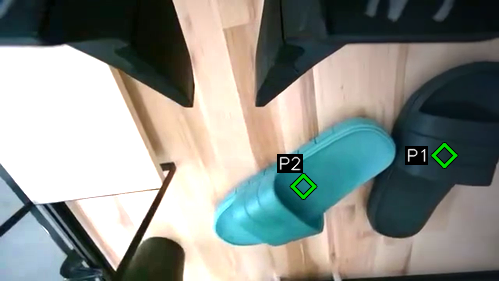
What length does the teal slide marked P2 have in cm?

25 cm

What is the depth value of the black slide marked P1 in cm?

25 cm

